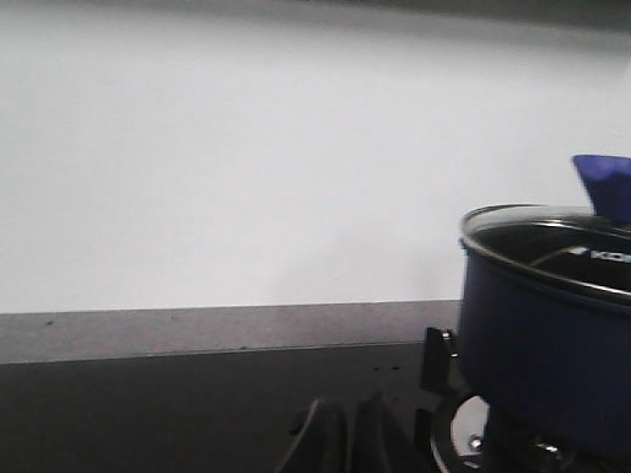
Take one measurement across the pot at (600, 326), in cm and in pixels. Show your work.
Actual size ≈ 16.2 cm
Opposite edges: (600, 156), (600, 455)
Apparent size = 455 − 156 = 299 px
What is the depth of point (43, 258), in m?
0.514
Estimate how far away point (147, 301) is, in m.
0.550
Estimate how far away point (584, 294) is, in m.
0.268
